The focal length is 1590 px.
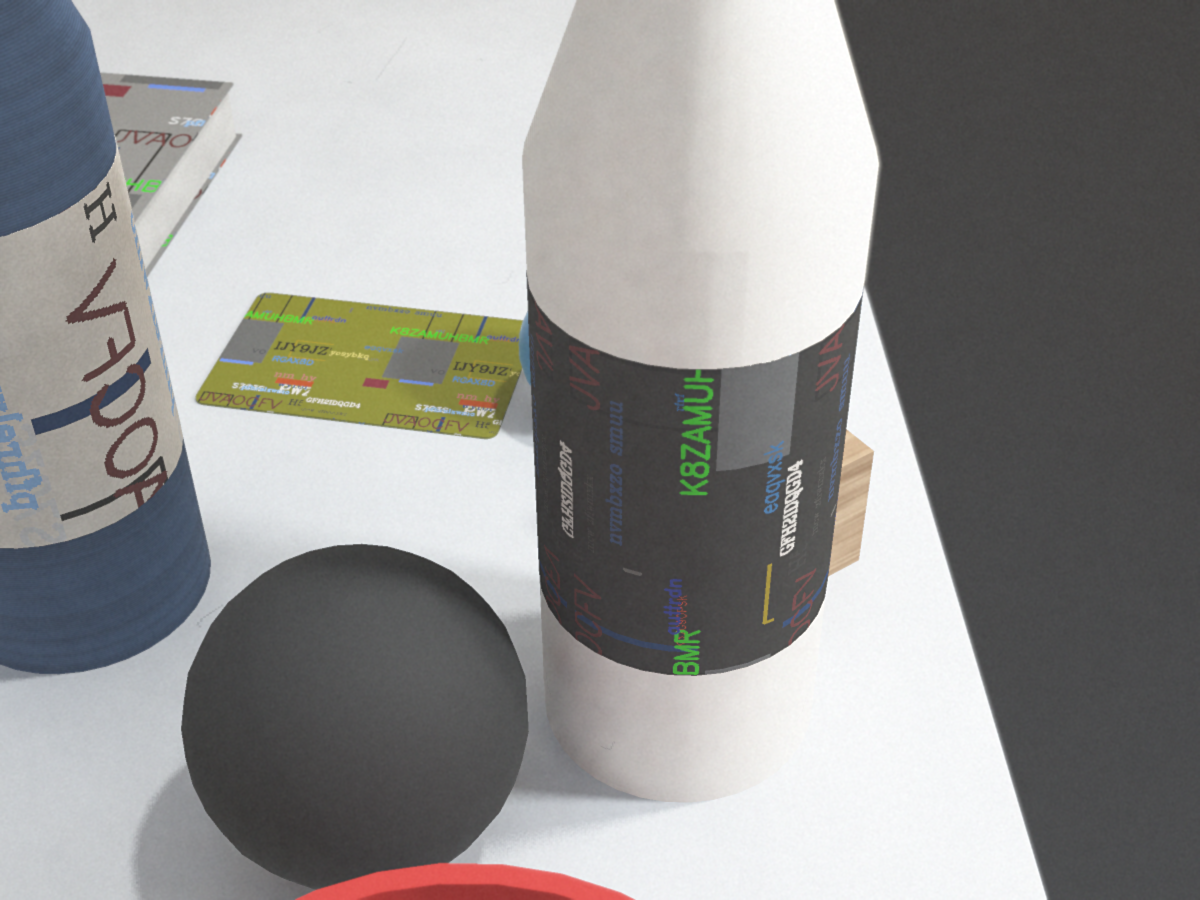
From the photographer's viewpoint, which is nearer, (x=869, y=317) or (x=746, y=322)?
(x=746, y=322)

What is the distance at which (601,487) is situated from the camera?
0.936ft

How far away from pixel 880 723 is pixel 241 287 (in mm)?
241

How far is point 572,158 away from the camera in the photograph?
25.1cm

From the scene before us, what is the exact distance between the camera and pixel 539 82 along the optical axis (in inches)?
22.88

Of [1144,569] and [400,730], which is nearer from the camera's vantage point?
[400,730]

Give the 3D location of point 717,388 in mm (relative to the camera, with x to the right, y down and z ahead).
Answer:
(19, -10, 264)

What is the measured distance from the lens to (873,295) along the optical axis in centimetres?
177.1

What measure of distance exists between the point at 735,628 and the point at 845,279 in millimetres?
75

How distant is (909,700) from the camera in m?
0.36

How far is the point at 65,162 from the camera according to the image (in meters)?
0.30

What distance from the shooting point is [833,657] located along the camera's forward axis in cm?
36.7

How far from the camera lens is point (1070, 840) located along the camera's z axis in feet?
4.00

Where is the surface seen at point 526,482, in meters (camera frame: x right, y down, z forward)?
(-0.019, 0.008, 0.414)

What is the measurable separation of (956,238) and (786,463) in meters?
1.64

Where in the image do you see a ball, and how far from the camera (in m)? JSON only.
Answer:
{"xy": [354, 715], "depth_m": 0.279}

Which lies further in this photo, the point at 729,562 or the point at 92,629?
the point at 92,629

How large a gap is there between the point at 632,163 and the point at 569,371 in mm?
44
